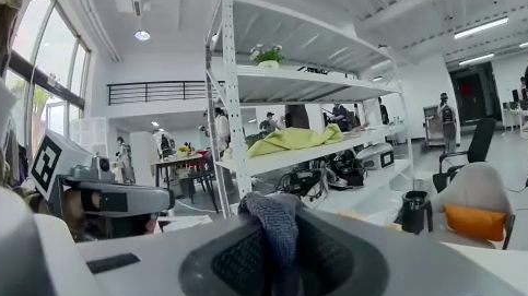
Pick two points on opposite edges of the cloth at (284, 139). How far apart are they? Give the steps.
Physical size: about 53.8 cm
Edge pixels: (252, 145), (339, 131)
Size in the image = sqrt((339 - 252)^2 + (145 - 131)^2) = 88 px
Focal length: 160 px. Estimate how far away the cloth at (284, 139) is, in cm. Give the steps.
Distance = focal length * physical size / size in the image = 160 * 53.8 / 88 = 97.8 cm
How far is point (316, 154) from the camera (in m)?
0.857
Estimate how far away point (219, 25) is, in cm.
94.7
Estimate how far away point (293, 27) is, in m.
1.054
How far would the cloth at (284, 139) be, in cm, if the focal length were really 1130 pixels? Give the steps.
Distance = focal length * physical size / size in the image = 1130 * 53.8 / 88 = 690.8 cm
